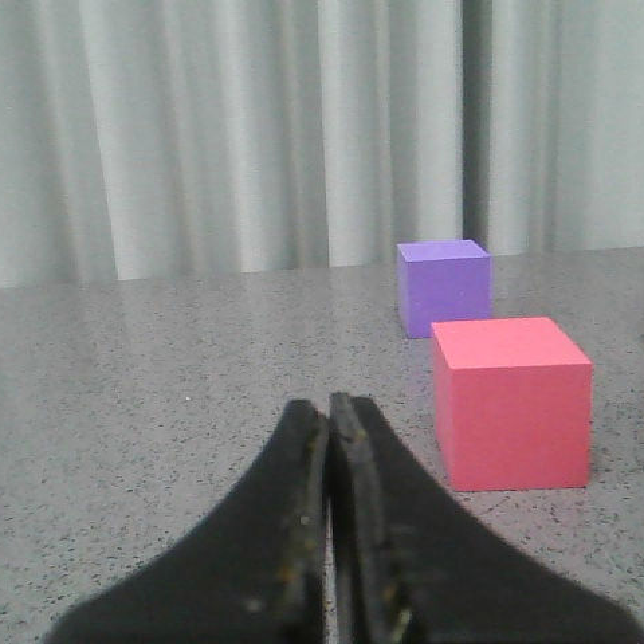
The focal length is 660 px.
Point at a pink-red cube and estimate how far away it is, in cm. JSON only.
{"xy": [511, 379], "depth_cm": 28.1}
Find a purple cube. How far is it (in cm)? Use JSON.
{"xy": [443, 275], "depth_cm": 47.8}
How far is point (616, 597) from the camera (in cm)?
23.2
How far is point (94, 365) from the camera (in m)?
0.475
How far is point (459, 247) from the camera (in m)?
0.502
